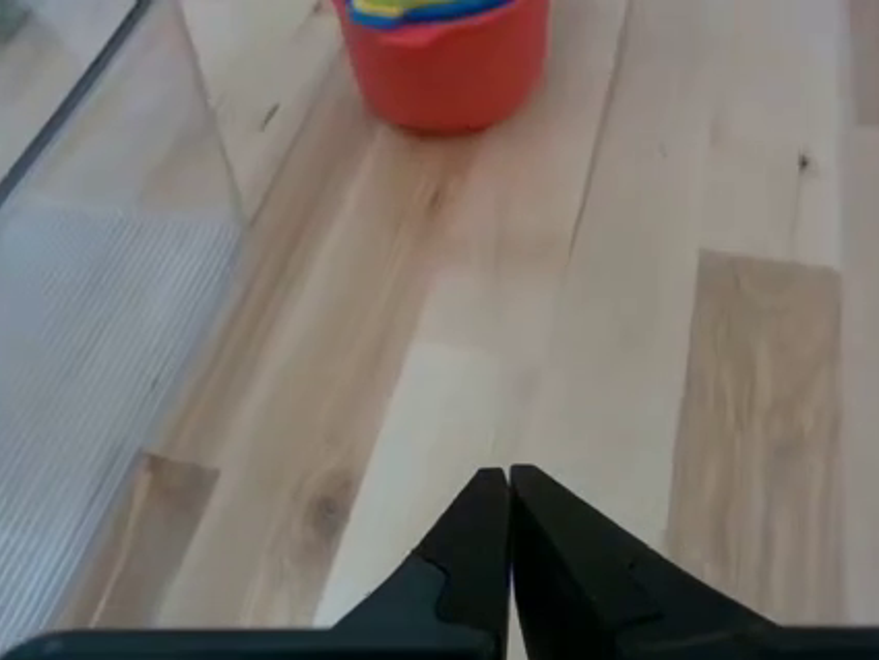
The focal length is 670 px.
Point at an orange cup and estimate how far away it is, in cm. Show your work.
Pixel: (447, 73)
Opposite edges: (352, 67), (542, 67)
Apparent span = 542 - 352 = 190 px
Actual span ≈ 7.2 cm
Distance = focal length · actual span / apparent span = 670 · 7.2 / 190 = 25.4 cm
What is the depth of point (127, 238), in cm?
25.4
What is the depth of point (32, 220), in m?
0.26
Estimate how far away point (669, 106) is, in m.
0.27
